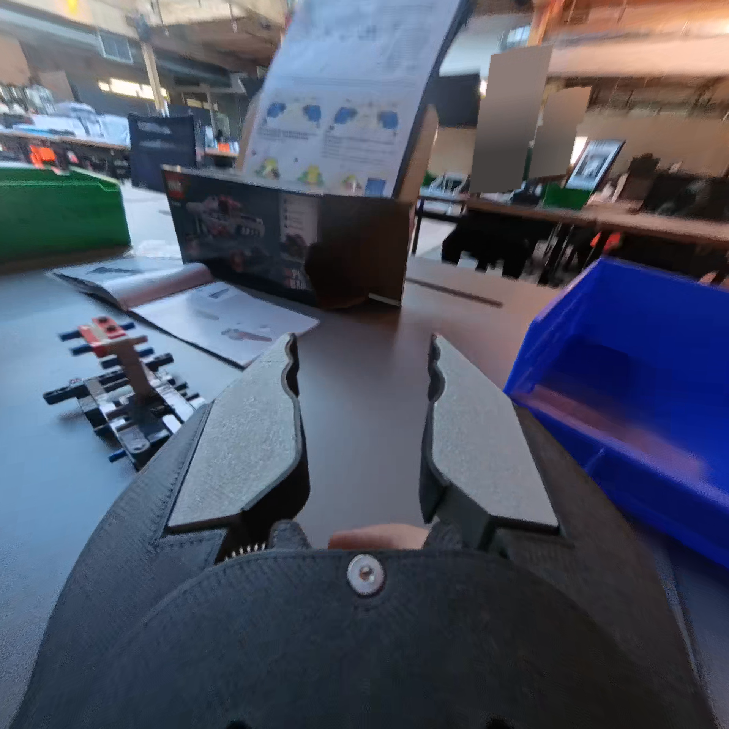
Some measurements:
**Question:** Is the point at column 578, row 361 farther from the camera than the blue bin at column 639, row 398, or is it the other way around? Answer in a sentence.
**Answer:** That's the point at column 578, row 361.

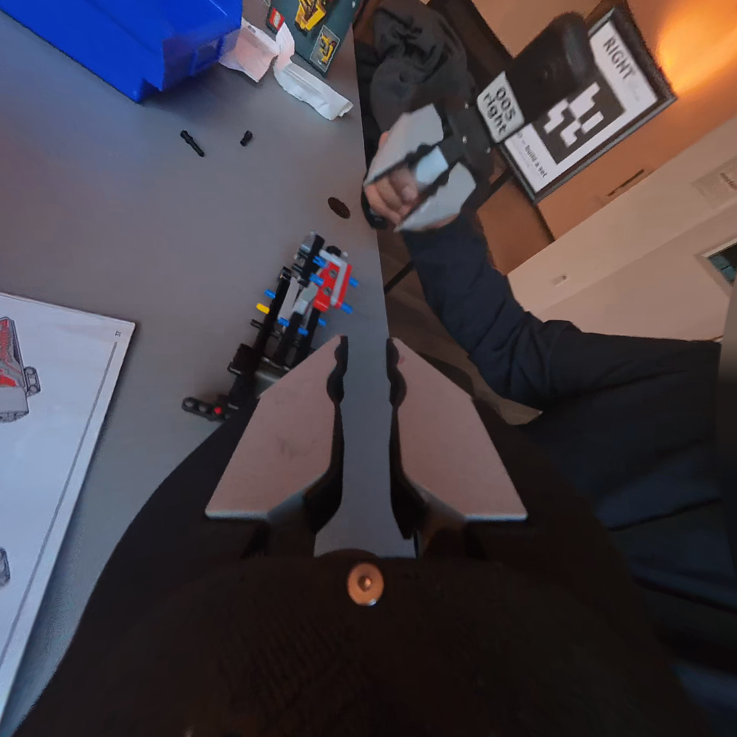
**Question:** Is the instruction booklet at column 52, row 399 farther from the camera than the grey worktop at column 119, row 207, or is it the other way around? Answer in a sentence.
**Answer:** That's the grey worktop.

